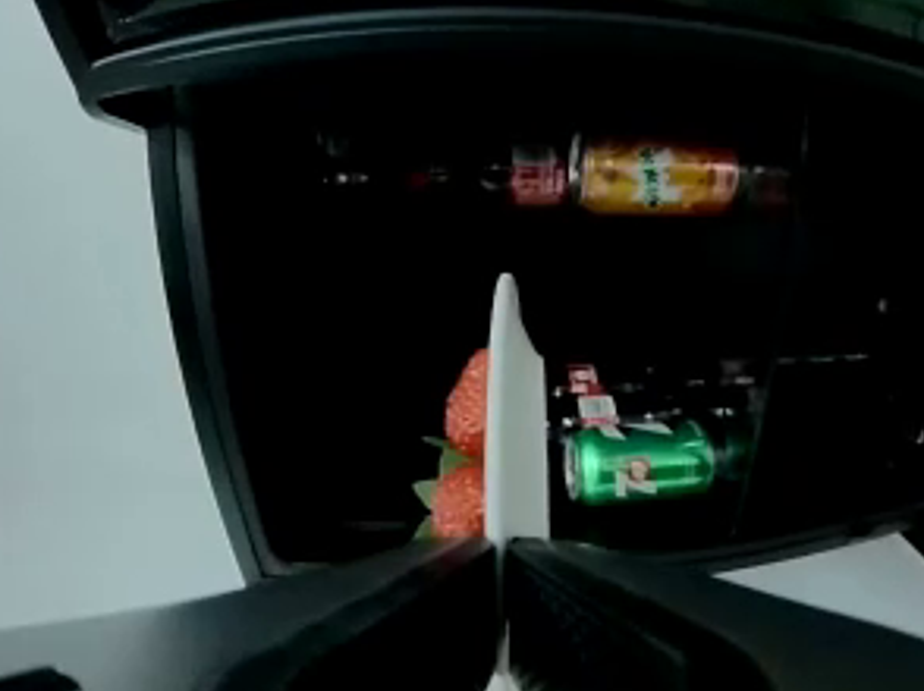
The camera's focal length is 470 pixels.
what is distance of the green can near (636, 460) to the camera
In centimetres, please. 34.6
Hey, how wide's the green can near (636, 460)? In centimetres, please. 5.8
